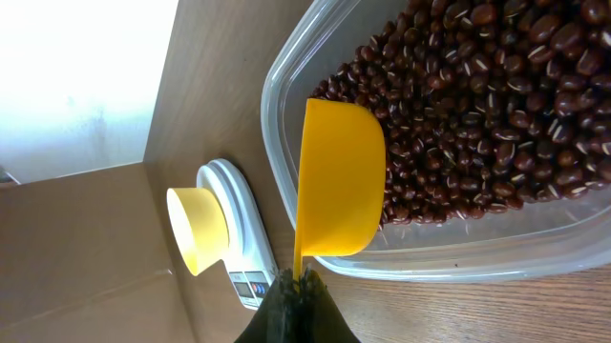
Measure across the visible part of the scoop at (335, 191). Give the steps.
True size ≈ 3.0 cm
Edges: (298, 188), (383, 195)
Size in the image = √((383 − 298)² + (195 − 188)²) = 85 px
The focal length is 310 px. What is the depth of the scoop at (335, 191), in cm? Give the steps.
Depth = focal length × true size ÷ size in the image = 310 × 3.0 ÷ 85 = 10.9 cm
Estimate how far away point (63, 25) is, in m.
0.455
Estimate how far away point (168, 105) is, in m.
0.670
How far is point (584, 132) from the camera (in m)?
0.094
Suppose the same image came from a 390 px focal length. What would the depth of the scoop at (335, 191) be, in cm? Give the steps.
Depth = focal length × true size ÷ size in the image = 390 × 3.0 ÷ 85 = 13.8 cm
